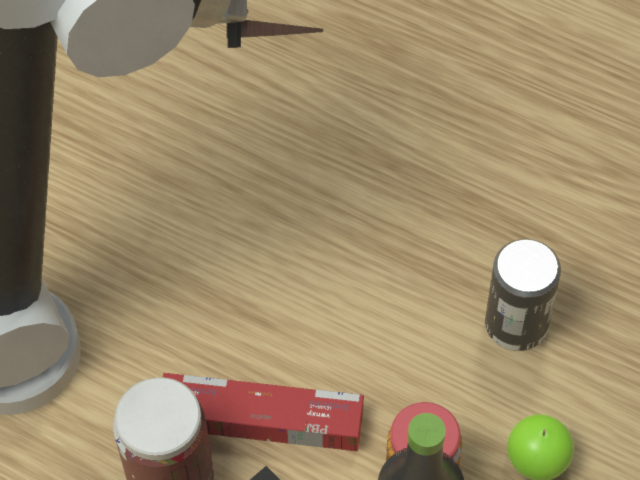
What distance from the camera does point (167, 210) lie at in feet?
5.987

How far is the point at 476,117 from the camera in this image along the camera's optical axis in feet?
6.182

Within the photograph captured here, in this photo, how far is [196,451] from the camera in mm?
1547

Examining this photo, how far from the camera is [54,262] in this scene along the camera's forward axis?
1793mm

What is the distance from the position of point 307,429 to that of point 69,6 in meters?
0.569

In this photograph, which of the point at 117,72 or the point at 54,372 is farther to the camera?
the point at 54,372

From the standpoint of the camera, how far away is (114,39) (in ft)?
4.180

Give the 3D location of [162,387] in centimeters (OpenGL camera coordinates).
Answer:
(-14.5, -13.6, -155.1)

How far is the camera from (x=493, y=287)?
1.662 meters

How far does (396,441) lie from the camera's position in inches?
61.65

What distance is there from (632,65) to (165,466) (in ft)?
2.458

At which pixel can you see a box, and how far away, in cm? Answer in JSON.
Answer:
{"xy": [278, 412], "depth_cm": 166.0}

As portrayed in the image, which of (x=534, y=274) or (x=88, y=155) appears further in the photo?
(x=88, y=155)

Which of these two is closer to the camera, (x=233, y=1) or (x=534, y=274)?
(x=233, y=1)

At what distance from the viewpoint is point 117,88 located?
1911 mm

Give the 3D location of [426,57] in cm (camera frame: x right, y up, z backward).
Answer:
(12.2, 20.9, -192.9)

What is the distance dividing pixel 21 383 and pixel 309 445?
0.294m

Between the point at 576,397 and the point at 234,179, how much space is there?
0.443m
